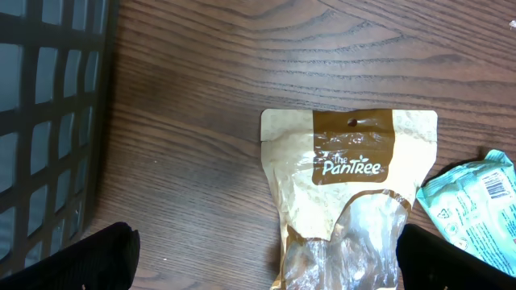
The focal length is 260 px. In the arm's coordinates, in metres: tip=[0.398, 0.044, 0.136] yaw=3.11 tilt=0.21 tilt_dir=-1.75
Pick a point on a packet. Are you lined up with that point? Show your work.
Packet: pixel (348, 160)
Spot straight below the gripper: (253, 144)
Error right in the picture ≈ 0.079 m
Error up in the picture ≈ -0.008 m
Picture right, in the arm's axes = (cos(yaw), sin(yaw)) = (cos(3.11), sin(3.11)) = (-1.000, 0.032)
Picture up, in the arm's axes = (-sin(yaw), cos(yaw)) = (-0.032, -1.000)
Move = error right × picture right + error up × picture up = 0.079 × (-1.000, 0.032) + (-0.008) × (-0.032, -1.000) = (-0.079, 0.011) m
Goal = tip + move = (0.398, 0.044) + (-0.079, 0.011) = (0.319, 0.055) m
Distance to move = √((-0.079)² + 0.011²) = 0.080 m
Lined up (within 0.02 m)? 0.080 ≥ 0.02, so no
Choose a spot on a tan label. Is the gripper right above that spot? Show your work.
Tan label: pixel (353, 134)
Spot straight below the gripper: (253, 144)
Error right in the picture ≈ 0.082 m
Error up in the picture ≈ 0.014 m
Picture right, in the arm's axes = (cos(yaw), sin(yaw)) = (cos(3.11), sin(3.11)) = (-1.000, 0.032)
Picture up, in the arm's axes = (-sin(yaw), cos(yaw)) = (-0.032, -1.000)
Move = error right × picture right + error up × picture up = 0.082 × (-1.000, 0.032) + 0.014 × (-0.032, -1.000) = (-0.082, -0.011) m
Goal = tip + move = (0.398, 0.044) + (-0.082, -0.011) = (0.316, 0.033) m
Distance to move = √((-0.082)² + (-0.011)²) = 0.083 m
Lined up (within 0.02 m)? 0.083 ≥ 0.02, so no
